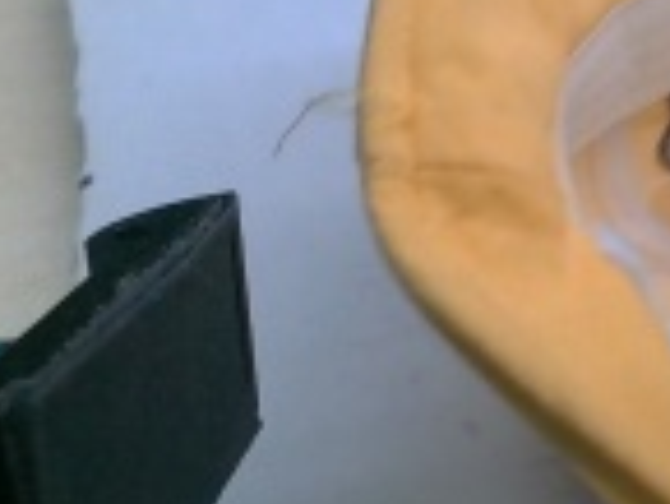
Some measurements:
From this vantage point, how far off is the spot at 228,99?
27.5 centimeters

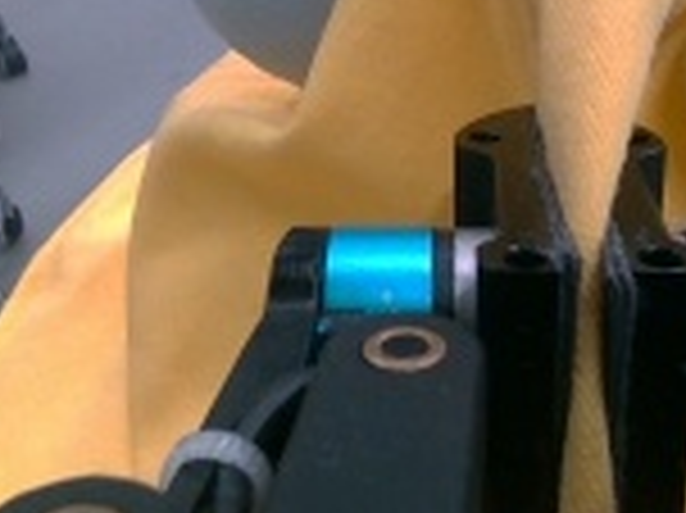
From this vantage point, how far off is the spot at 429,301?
8.5 centimeters

